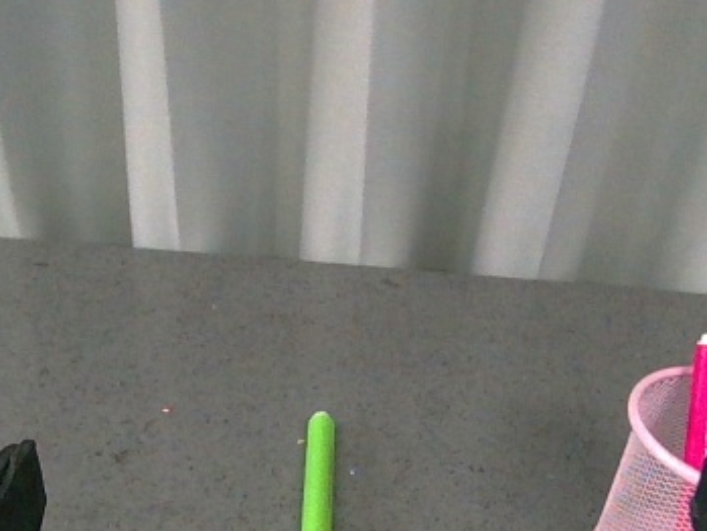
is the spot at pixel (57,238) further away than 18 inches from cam Yep
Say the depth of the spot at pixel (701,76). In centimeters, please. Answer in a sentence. The spot at pixel (701,76) has a depth from the camera of 63.2 centimeters.
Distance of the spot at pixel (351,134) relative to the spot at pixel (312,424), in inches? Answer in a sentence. The actual distance between the spot at pixel (312,424) and the spot at pixel (351,134) is close to 9.4 inches.
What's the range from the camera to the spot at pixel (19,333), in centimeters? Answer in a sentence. The range from the camera to the spot at pixel (19,333) is 55.3 centimeters.
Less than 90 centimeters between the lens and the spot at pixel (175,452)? Yep
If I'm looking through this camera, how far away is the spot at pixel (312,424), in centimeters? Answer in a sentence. From the viewpoint of this photo, the spot at pixel (312,424) is 48.0 centimeters away.
